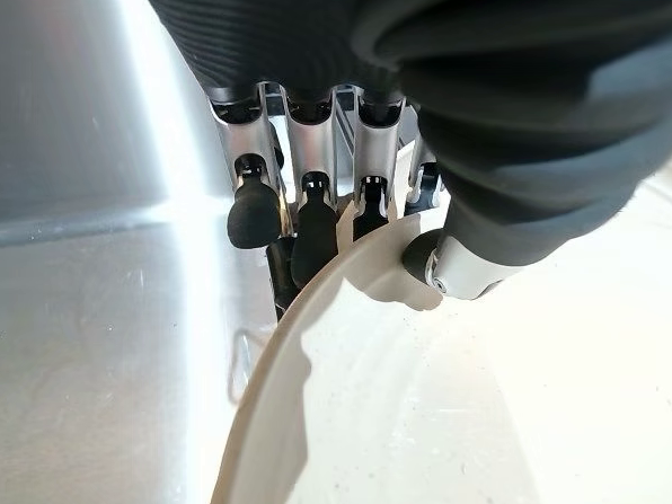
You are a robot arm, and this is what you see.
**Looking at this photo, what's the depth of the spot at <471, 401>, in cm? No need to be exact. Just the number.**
12

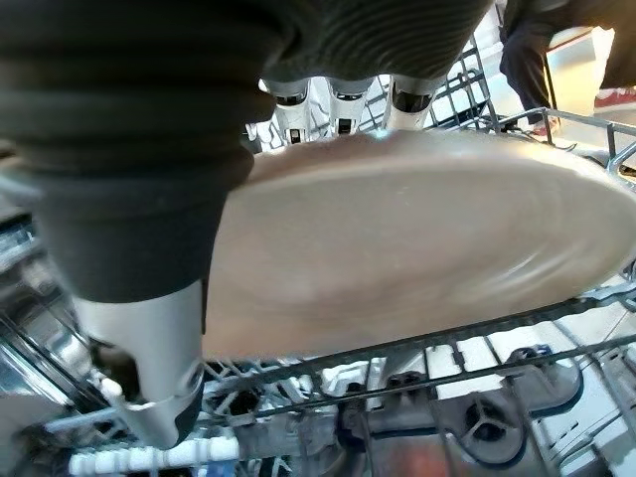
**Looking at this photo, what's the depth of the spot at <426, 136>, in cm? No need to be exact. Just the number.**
8

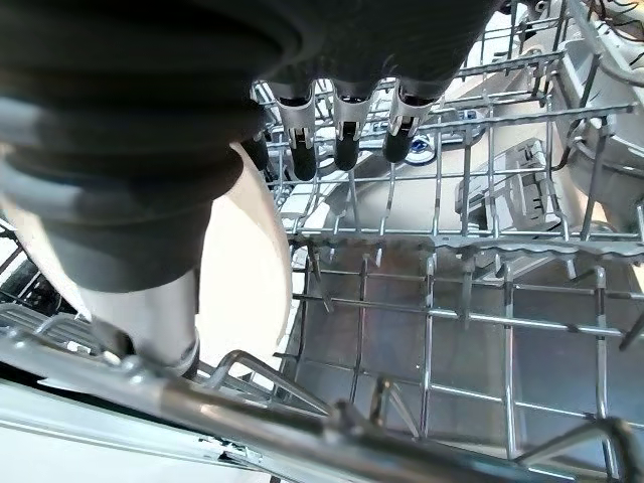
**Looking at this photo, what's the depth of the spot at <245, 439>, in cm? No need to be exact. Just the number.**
7

